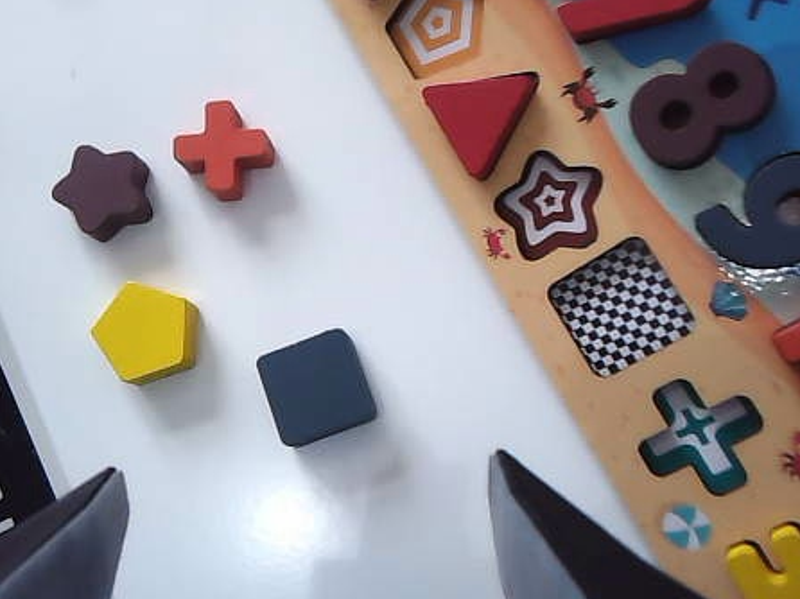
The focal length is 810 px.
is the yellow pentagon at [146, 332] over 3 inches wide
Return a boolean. false
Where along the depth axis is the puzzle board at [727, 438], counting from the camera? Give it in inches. 9.5 inches.
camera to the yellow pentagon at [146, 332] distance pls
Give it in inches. Looks like 10.9 inches.
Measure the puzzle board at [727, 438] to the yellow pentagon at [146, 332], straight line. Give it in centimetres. I'd say 18.7 centimetres.
